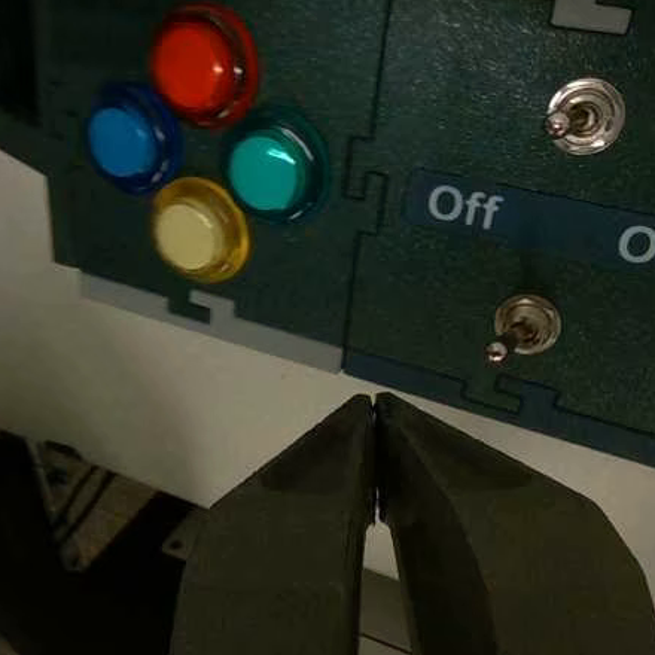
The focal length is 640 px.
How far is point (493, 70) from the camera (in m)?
0.149
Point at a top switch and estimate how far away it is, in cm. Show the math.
Location: (584, 113)
Opposite edges: (545, 116), (624, 116)
Size in the image = 624 - 545 = 79 px
Physical size ≈ 1.7 cm
Distance = focal length × physical size / size in the image = 640 × 1.7 / 79 = 13.8 cm
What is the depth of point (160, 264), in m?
0.207
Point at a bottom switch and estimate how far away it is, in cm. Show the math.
Location: (521, 328)
Opposite edges: (494, 333), (560, 316)
Size in the image = √((560 - 494)² + (333 - 316)²) = 68 px
Physical size ≈ 1.8 cm
Distance = focal length × physical size / size in the image = 640 × 1.8 / 68 = 16.9 cm
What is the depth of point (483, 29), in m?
0.147
